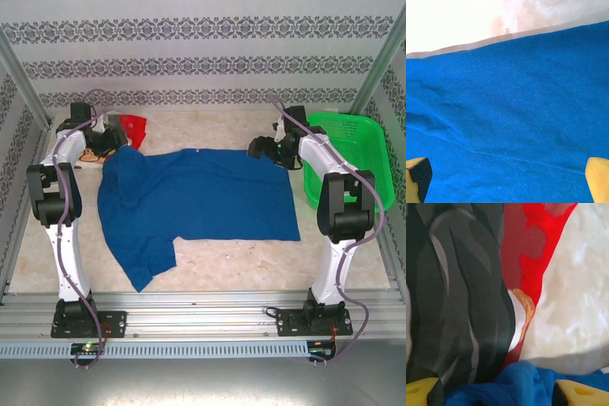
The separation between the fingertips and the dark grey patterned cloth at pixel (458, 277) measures 5 centimetres.
